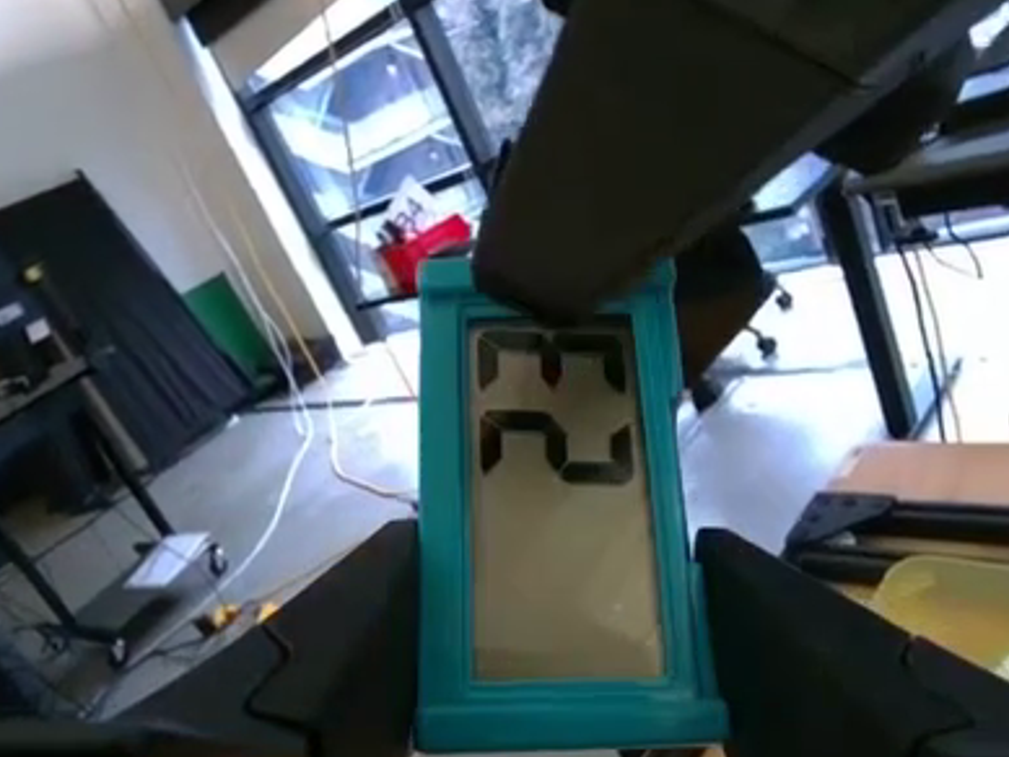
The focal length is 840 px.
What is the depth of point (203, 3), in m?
4.579
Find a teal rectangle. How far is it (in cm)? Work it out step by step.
Pixel: (564, 501)
Edges: (418, 505), (683, 505)
Size in pixels = 683 - 418 = 265 px
Real size: about 3.1 cm
Distance from the camera = focal length * real size / size in pixels = 840 * 3.1 / 265 = 9.8 cm
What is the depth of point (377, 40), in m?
4.069
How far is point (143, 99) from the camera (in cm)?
467.8
